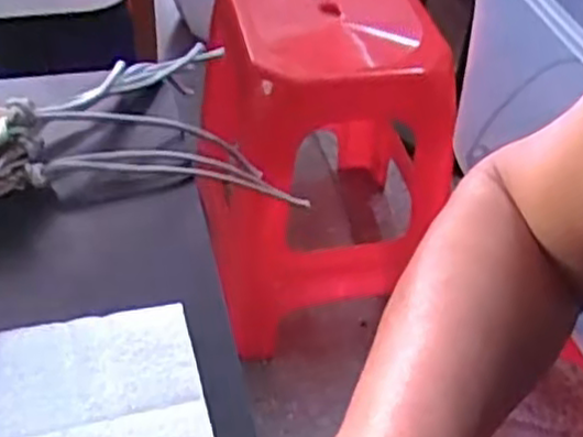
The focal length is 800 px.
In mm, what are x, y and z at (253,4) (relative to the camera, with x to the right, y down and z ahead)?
(-53, -304, 1158)

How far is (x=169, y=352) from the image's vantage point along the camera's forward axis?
0.311m

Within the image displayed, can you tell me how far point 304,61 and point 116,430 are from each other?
34.20 inches

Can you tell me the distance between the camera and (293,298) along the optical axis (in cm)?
120.5

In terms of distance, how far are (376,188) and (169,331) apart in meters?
1.319

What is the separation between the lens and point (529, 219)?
0.359 metres

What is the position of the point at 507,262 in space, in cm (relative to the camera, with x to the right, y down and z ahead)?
(9.3, 1.9, 33.7)

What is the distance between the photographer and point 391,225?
4.787 ft

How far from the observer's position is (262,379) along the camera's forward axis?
1.224 metres

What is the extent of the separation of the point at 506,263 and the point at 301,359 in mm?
913

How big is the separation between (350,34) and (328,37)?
0.043 m

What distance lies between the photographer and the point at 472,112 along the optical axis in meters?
0.773

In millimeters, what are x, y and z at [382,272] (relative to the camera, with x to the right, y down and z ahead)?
(137, 81, 1194)

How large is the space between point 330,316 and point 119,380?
957 mm

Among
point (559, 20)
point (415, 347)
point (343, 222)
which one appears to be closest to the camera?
point (415, 347)

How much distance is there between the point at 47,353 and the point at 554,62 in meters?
0.611

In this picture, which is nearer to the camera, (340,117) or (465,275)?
(465,275)

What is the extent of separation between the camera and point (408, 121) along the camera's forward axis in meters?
1.101

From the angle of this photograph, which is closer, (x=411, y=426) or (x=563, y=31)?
(x=411, y=426)

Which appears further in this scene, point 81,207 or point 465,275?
point 81,207

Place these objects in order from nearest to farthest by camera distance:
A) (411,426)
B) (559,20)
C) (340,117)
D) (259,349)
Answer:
(411,426)
(559,20)
(340,117)
(259,349)

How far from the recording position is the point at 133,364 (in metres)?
0.306

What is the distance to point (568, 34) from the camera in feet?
2.502
